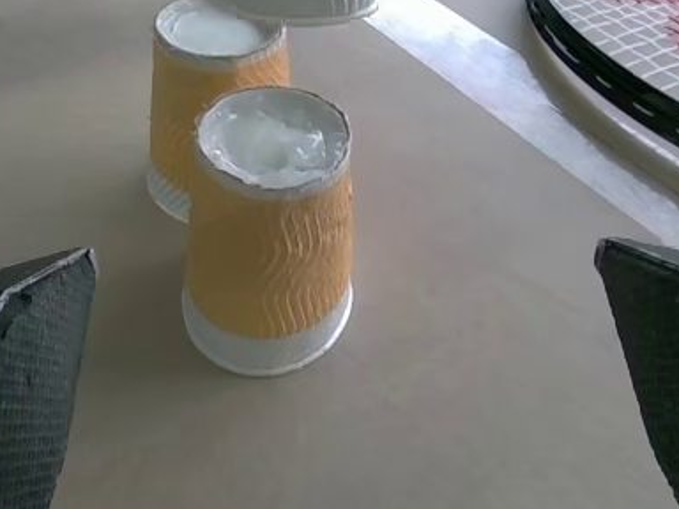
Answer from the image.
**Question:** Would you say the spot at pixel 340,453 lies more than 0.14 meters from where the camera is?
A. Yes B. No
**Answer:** A

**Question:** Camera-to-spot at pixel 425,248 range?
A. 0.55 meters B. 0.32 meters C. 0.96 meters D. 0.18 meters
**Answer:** B

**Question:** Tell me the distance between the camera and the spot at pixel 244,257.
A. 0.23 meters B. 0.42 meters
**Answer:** A

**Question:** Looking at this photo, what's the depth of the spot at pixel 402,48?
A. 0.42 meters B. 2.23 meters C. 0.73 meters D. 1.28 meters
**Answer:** A

